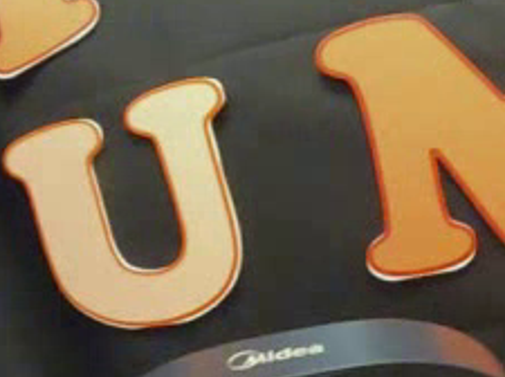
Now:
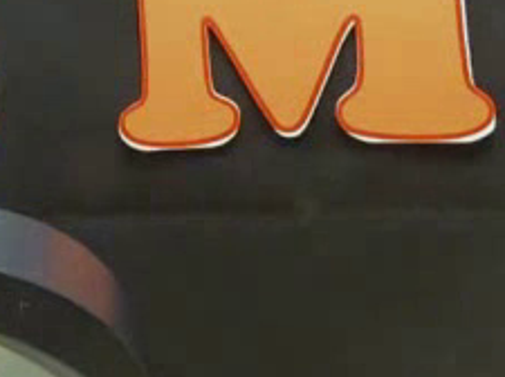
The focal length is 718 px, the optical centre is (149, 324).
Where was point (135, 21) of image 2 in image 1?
[369, 159]
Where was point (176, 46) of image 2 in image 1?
[409, 178]
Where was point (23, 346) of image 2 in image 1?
out of view
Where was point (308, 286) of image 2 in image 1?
out of view
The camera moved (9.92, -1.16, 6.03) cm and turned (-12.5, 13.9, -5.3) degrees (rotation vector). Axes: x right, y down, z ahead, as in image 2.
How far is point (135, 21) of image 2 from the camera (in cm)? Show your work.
Same point in image 1: (369, 159)
Lens distortion: too large to triangulate
Estimated depth ≈ 63.4 cm
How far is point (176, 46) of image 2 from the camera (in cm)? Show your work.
Same point in image 1: (409, 178)
Lens distortion: too large to triangulate
Estimated depth ≈ 63.2 cm
